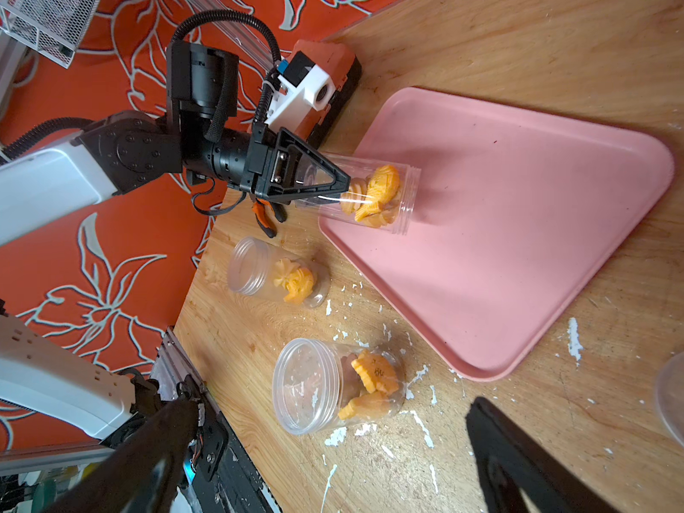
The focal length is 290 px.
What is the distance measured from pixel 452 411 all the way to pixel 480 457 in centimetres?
19.0

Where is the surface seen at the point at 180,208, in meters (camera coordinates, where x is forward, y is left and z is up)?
(0.710, 0.411, 0.113)

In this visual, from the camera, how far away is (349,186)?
0.961ft

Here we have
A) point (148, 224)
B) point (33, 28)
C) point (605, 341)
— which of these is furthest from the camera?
point (148, 224)

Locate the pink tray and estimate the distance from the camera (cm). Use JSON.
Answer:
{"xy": [505, 222], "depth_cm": 27.4}

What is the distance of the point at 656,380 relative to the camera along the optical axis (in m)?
0.193

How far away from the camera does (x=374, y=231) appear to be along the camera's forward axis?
0.374 m

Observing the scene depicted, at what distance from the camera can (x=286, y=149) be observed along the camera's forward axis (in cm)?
28.5

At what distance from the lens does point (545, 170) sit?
0.264 metres

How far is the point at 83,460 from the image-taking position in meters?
0.651

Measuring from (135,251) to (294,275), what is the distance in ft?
1.699

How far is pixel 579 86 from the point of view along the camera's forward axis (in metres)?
0.268

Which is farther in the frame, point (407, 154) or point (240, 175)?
point (407, 154)

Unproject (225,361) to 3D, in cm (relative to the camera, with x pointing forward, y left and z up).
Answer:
(52.0, 21.5, -17.9)

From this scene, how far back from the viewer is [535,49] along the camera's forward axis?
0.992 feet

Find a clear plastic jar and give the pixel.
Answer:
[376, 197]

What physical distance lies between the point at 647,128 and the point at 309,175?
0.282 m

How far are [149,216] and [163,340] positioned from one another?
11.88 inches

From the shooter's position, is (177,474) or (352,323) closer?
(177,474)
